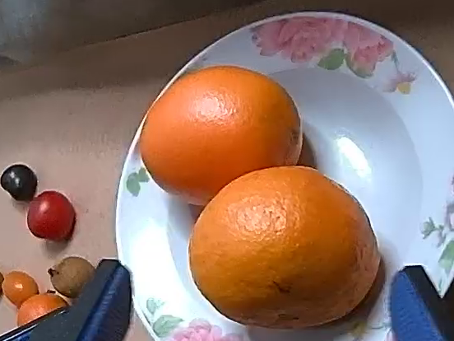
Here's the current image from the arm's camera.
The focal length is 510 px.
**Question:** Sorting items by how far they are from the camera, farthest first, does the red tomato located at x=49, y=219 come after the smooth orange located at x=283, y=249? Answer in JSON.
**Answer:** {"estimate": "no"}

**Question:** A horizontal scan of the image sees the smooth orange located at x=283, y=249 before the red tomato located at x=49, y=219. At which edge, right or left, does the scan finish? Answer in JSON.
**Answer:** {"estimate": "left"}

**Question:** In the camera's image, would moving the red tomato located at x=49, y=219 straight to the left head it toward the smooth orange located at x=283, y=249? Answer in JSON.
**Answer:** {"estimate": "no"}

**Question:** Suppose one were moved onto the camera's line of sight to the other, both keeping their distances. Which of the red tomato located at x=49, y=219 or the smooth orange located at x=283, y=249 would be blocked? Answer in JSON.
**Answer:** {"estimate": "the red tomato"}

